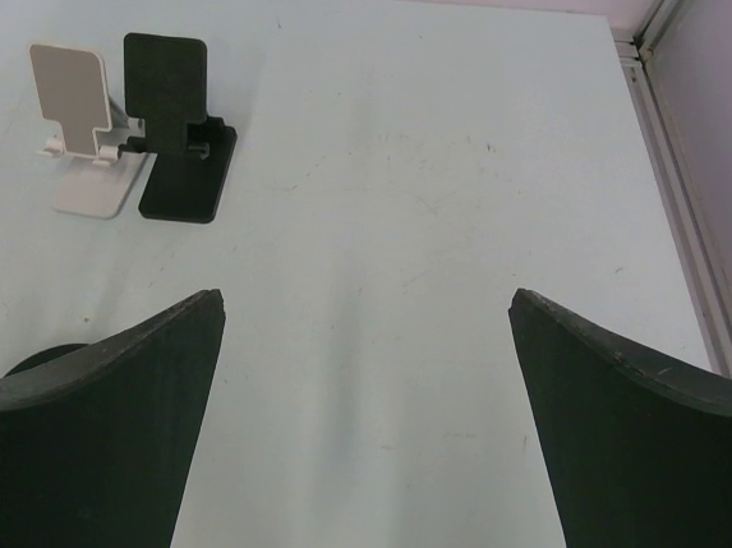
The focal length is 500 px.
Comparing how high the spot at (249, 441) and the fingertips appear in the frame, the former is lower.
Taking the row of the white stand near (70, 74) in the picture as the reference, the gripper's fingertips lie below it.
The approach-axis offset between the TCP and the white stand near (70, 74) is 28.0 centimeters.
